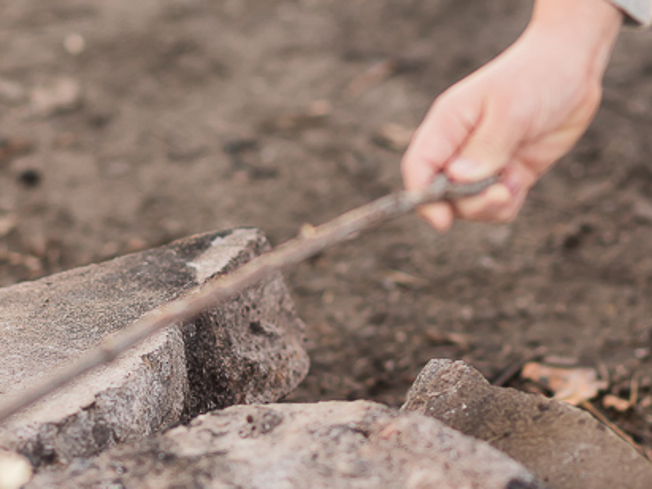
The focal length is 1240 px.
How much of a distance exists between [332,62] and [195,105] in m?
0.44

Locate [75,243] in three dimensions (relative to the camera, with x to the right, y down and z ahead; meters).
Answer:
(-0.60, 0.00, 2.95)

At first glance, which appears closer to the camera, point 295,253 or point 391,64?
point 295,253

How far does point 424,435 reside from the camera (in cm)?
149

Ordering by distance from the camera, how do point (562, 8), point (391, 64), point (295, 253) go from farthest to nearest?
point (391, 64), point (562, 8), point (295, 253)

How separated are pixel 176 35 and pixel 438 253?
1.19 metres

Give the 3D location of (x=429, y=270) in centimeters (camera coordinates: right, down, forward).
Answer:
(24, 6, 293)

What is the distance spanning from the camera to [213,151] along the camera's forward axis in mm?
3280

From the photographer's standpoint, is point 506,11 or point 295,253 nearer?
point 295,253

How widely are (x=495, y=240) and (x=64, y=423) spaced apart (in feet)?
5.47

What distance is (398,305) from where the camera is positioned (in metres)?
2.82

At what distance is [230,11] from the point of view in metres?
3.80

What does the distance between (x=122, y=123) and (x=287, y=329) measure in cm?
151

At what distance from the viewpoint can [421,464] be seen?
1.45 meters

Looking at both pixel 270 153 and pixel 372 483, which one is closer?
pixel 372 483

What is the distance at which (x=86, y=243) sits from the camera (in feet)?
9.66

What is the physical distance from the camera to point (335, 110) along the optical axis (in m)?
3.43

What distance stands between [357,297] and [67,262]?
26.8 inches

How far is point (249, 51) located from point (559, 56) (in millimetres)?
2208

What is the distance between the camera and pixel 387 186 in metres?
3.17

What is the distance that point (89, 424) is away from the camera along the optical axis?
1.57 metres

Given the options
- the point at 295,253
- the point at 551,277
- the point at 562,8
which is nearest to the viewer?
the point at 295,253

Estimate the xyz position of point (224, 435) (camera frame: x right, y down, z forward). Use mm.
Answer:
(-125, 235, 1521)
